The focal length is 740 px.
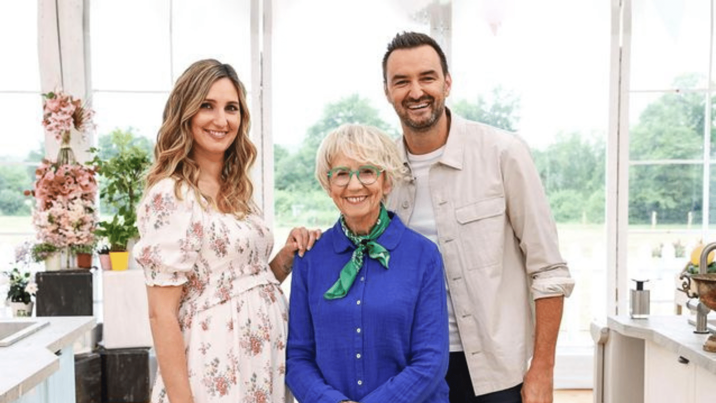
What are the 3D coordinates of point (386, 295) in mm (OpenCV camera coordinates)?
(71, 230, 1812)

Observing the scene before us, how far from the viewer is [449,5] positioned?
4746mm

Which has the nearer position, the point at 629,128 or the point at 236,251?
the point at 236,251

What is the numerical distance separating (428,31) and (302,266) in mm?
3160

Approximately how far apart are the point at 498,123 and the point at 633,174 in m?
0.96

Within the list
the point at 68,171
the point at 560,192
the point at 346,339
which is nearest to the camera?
the point at 346,339

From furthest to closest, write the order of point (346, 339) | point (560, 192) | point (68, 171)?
point (560, 192), point (68, 171), point (346, 339)

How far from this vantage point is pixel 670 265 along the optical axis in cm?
495

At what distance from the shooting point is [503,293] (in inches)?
83.4

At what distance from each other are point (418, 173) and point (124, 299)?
2765 mm

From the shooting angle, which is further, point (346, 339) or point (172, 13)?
point (172, 13)

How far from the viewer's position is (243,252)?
194 centimetres

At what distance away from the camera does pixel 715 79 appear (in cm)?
479

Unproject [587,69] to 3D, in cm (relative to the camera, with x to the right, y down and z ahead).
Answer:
(150, -86, 483)

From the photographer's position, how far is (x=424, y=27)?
479 cm

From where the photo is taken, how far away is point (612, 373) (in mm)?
3016

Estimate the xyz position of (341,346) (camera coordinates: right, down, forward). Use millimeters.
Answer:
(-41, 359, 1831)

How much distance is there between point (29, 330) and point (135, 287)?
1.90 m

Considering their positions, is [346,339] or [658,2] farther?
[658,2]

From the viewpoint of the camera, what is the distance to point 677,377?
258 centimetres

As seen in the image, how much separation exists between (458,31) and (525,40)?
0.44 meters

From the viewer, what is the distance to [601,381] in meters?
3.05

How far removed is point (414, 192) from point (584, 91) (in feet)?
10.2
